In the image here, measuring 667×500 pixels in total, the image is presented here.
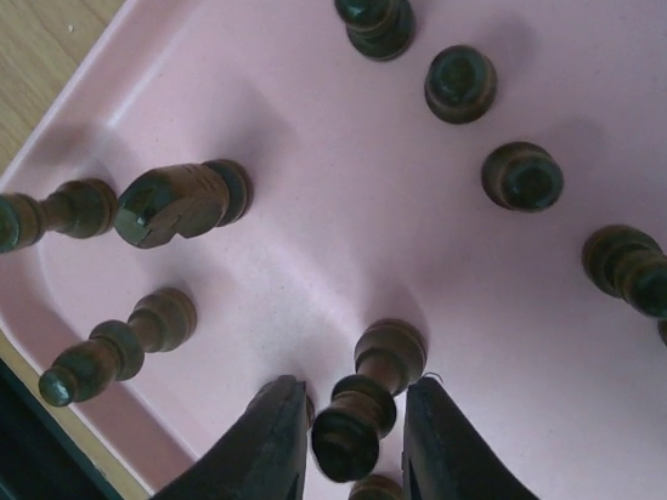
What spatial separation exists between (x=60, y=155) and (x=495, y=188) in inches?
4.48

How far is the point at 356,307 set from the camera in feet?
0.404

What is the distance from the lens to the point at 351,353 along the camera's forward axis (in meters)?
0.126

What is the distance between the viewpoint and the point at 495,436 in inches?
4.77

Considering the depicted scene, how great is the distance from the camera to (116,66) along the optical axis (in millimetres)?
119

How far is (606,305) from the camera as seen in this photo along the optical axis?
0.107 meters

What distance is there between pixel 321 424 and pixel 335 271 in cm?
4.7

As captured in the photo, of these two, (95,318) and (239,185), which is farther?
(95,318)

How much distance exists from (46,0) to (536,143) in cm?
13.3

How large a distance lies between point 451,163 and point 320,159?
32mm

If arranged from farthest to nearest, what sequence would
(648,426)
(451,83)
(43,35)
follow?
(43,35)
(648,426)
(451,83)

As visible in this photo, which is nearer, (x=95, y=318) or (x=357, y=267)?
(x=357, y=267)

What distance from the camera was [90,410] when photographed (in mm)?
140

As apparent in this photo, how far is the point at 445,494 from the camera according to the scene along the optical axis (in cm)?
6.2

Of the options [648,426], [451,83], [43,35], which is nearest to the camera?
[451,83]

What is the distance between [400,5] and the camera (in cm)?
9.5

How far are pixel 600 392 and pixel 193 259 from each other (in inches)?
4.30

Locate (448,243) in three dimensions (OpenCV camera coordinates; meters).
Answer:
(0.028, -0.002, 0.113)

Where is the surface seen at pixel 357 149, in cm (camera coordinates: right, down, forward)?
(0.6, -2.4, 11.4)

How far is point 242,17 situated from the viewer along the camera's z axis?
11.4cm

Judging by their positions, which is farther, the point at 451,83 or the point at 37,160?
the point at 37,160

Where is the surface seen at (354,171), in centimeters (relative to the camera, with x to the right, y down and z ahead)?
(0.5, -1.9, 11.5)

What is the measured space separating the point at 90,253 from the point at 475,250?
108 mm
